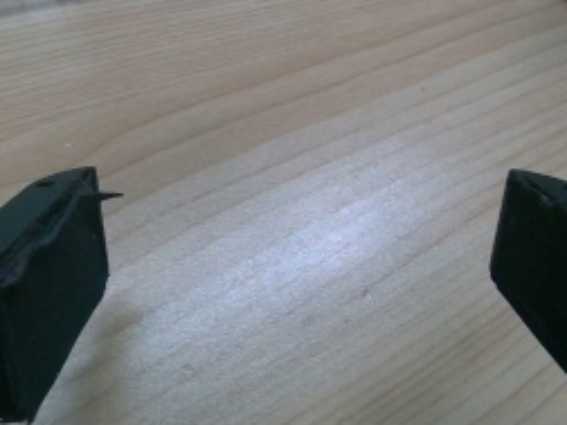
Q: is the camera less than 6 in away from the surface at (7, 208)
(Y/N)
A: Y
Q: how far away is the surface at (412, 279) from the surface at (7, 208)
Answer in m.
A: 0.103
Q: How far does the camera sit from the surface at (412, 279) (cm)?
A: 13.8
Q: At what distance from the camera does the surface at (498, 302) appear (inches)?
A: 5.5
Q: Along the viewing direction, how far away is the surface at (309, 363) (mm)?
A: 121
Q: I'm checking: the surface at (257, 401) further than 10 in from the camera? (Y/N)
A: N
